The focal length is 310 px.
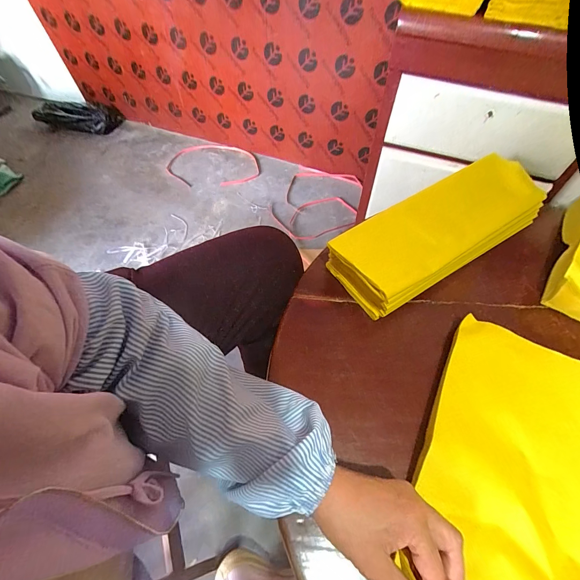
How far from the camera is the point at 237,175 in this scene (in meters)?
1.443

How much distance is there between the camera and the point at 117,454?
207 millimetres

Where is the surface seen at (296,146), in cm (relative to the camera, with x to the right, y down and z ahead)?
(2.7, -64.6, 138.1)

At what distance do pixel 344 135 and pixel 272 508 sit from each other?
4.245 ft

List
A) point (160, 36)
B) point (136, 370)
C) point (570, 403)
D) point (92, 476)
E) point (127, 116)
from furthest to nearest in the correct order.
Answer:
1. point (127, 116)
2. point (160, 36)
3. point (570, 403)
4. point (136, 370)
5. point (92, 476)

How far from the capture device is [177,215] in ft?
4.342

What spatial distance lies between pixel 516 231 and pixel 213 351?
53.4 centimetres

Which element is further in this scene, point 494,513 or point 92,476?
point 494,513

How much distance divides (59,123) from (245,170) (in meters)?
1.058

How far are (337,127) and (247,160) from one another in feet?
1.521

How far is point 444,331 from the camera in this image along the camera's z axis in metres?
0.423

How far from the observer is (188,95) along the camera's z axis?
55.73 inches

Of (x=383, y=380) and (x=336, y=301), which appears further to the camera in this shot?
(x=336, y=301)

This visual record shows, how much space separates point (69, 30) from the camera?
132.3 cm

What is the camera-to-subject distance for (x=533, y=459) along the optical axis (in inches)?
12.63

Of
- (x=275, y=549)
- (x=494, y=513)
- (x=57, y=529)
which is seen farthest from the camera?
(x=275, y=549)

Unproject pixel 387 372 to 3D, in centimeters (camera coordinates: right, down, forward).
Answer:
(12.5, 10.6, 39.4)

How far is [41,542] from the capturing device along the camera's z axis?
0.155m

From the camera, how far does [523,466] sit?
1.040 ft

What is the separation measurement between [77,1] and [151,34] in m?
0.377

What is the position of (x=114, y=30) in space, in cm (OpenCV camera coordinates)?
(-71.6, -106.0, 125.2)

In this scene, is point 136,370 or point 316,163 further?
point 316,163

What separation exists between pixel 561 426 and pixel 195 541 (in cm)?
74.5
